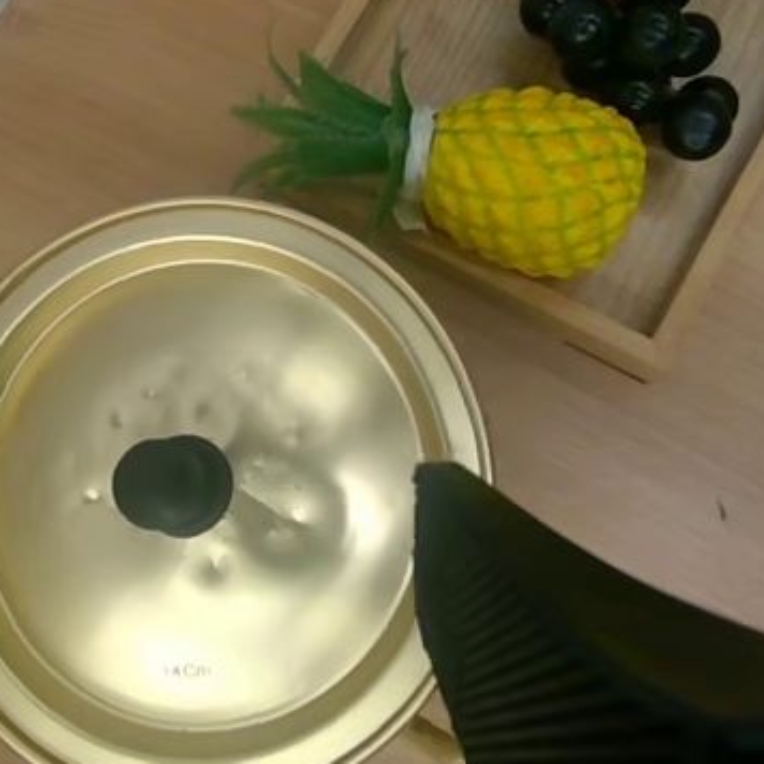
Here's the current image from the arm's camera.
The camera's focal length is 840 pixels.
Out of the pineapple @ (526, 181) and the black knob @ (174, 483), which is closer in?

The black knob.

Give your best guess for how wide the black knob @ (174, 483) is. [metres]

0.033 m or so.

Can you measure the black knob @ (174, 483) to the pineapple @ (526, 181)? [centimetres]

Best guess: 13.3 cm.

